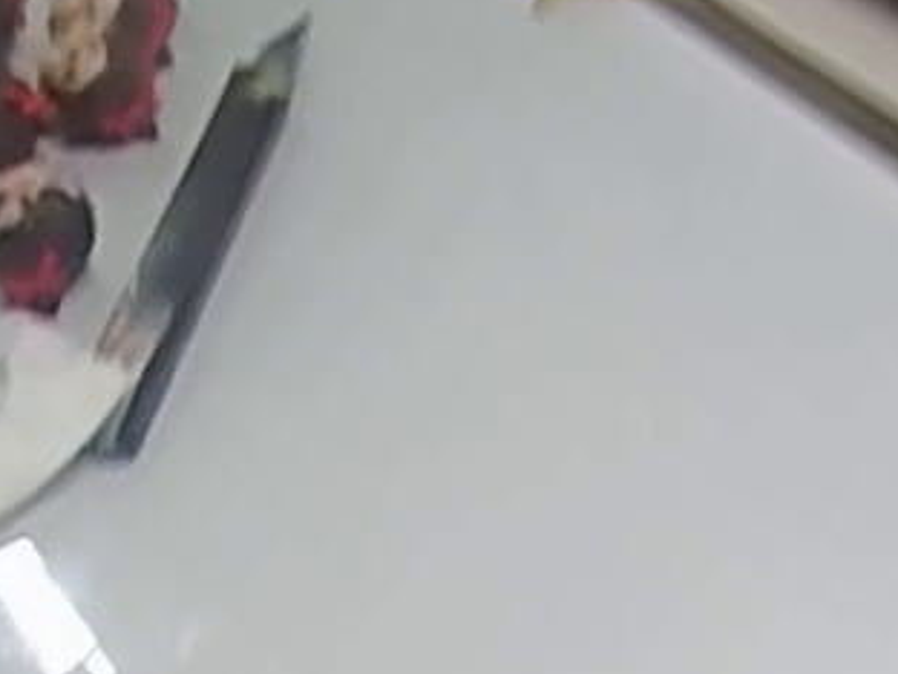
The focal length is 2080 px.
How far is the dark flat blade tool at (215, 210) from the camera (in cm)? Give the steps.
Edges: (289, 25), (96, 459)
Real size across the line of sight ~ 10.0 cm
Size in the image = sqrt((289 - 96)**2 + (459 - 25)**2) = 475 px
Distance from the camera = focal length * real size / size in the image = 2080 * 10.0 / 475 = 43.8 cm
